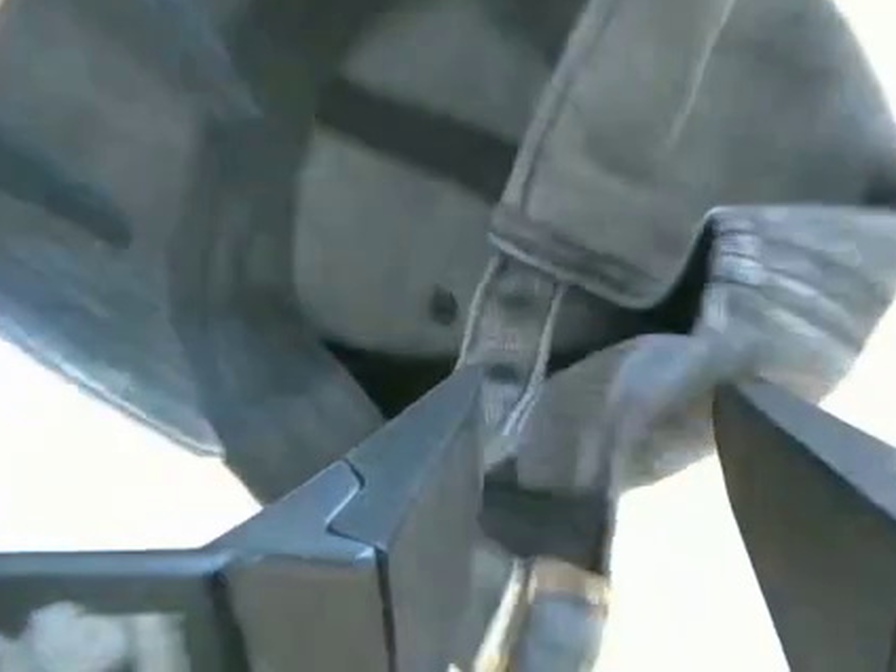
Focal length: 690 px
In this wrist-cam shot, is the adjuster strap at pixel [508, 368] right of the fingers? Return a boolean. False
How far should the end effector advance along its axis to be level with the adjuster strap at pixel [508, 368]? 0.9 inches
